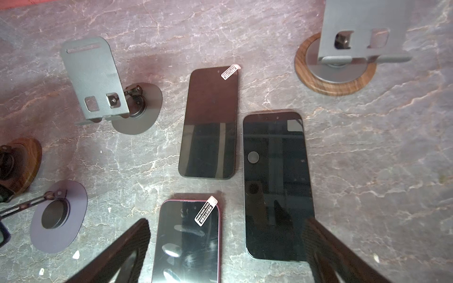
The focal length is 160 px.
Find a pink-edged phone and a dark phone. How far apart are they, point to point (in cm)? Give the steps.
Pink-edged phone: at (186, 255), depth ≈ 16.6 cm
Dark phone: at (277, 198), depth ≈ 16.8 cm
Gap in the image plane ≈ 11.0 cm
Depth gap = 16.8 − 16.6 = 0.2 cm
Straight-line distance = √(gap in the image plane² + depth gap²) = √(11.0² + 0.2²) = 11.0 cm
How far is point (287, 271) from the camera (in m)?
0.155
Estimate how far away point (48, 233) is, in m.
0.208
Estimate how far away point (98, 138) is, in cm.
24.2
